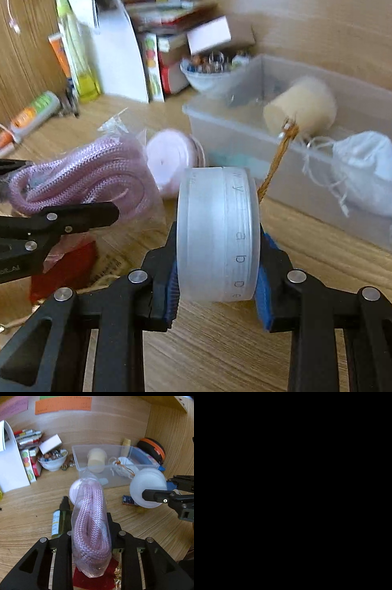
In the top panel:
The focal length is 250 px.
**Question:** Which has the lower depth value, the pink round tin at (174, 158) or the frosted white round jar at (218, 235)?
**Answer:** the frosted white round jar

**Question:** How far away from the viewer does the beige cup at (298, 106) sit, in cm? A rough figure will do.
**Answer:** 24 centimeters

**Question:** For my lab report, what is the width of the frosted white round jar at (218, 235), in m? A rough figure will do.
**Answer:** 0.03 meters

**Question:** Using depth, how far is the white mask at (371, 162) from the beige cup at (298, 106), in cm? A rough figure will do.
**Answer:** 9 centimeters

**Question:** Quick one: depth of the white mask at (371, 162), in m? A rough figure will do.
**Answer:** 0.19 meters

